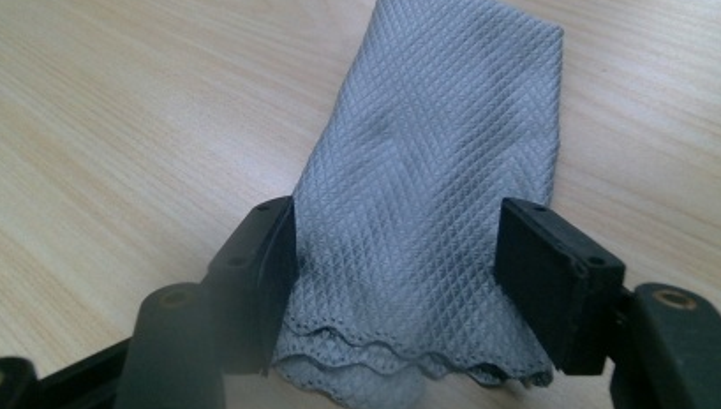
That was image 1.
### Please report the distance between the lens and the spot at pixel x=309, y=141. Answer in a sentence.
The spot at pixel x=309, y=141 lies at roughly 131 millimetres from the camera.

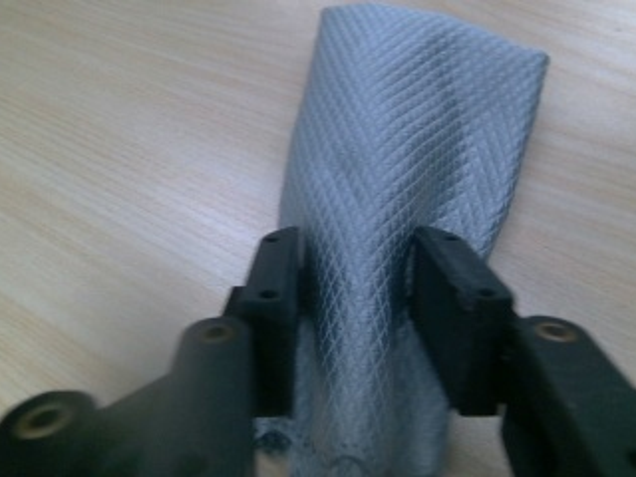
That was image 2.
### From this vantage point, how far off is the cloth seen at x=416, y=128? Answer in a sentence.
Relative to the camera, the cloth seen at x=416, y=128 sits at a depth of 101 millimetres.

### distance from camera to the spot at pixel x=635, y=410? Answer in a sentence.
Looking through the camera, the spot at pixel x=635, y=410 is about 52 millimetres away.

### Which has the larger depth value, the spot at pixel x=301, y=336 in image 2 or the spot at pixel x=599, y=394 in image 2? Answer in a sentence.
Of the spot at pixel x=301, y=336 in image 2 and the spot at pixel x=599, y=394 in image 2, the one with the larger depth is the spot at pixel x=301, y=336 in image 2.

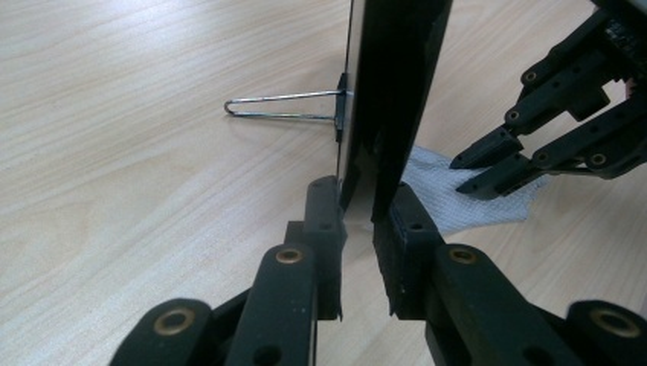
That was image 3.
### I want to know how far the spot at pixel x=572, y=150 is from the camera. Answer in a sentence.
As far as I can tell, the spot at pixel x=572, y=150 is 155 millimetres from the camera.

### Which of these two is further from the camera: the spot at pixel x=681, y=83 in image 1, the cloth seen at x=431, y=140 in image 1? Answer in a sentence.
Depth comparison of the spot at pixel x=681, y=83 in image 1 and the cloth seen at x=431, y=140 in image 1: the farther is the spot at pixel x=681, y=83 in image 1.

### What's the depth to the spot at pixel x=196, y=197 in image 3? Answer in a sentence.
The spot at pixel x=196, y=197 in image 3 has a depth from the camera of 179 millimetres.

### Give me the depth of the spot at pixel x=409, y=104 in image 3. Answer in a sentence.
Measured from the camera, the spot at pixel x=409, y=104 in image 3 is 56 millimetres away.

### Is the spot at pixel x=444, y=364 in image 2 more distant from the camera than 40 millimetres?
Yes.

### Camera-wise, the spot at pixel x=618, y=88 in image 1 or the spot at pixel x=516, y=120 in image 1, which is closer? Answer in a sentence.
When the spot at pixel x=618, y=88 in image 1 and the spot at pixel x=516, y=120 in image 1 are compared by distance to the camera, the closer is the spot at pixel x=516, y=120 in image 1.

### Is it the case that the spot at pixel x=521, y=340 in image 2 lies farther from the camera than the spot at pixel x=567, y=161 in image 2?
No.

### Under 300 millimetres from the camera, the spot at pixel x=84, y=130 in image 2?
Yes.

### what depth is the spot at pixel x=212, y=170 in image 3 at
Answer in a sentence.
The camera is separated from the spot at pixel x=212, y=170 in image 3 by 188 millimetres.

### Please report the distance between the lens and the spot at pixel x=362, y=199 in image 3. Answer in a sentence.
Seen from the camera, the spot at pixel x=362, y=199 in image 3 lies at a depth of 76 millimetres.

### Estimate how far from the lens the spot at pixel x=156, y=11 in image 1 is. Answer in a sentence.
The spot at pixel x=156, y=11 in image 1 is at a depth of 164 millimetres.

